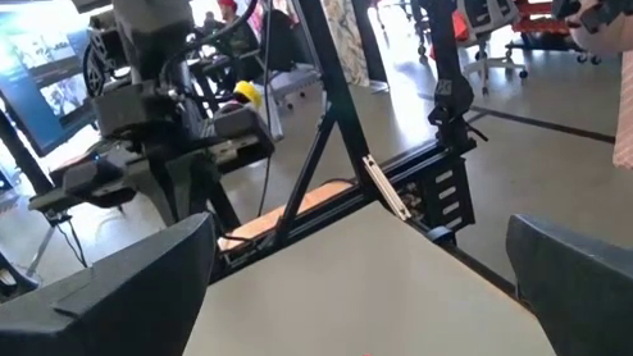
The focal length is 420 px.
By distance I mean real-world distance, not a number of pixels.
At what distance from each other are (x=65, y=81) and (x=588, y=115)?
2.780 m

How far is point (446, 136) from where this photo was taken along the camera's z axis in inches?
37.54

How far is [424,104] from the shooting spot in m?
3.665

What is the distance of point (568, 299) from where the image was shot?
0.086 m

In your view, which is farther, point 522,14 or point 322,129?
point 522,14

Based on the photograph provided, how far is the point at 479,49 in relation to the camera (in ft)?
11.812

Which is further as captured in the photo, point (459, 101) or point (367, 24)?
point (367, 24)

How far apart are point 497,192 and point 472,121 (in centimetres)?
99.7

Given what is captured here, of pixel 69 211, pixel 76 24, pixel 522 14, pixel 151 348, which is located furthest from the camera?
pixel 522 14

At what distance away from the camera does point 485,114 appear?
9.981ft

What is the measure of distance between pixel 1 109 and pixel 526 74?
3.542m

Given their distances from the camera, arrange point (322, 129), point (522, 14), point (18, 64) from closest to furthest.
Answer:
point (322, 129) < point (18, 64) < point (522, 14)

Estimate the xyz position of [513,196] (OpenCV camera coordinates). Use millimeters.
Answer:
(1007, 95, 2091)

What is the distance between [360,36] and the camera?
4.261m

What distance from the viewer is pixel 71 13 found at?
158.7 cm

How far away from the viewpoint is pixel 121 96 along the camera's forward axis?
326 mm

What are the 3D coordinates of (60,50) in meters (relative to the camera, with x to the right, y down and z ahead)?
(-0.878, -0.439, 1.431)

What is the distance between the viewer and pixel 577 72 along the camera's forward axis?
315.5 centimetres

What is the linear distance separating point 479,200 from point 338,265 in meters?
1.631

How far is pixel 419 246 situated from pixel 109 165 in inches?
20.21

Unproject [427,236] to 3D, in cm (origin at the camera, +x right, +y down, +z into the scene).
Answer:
(19.8, 10.3, 73.6)

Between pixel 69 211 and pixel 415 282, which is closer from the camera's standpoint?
pixel 415 282

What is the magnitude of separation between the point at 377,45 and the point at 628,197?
2.978m
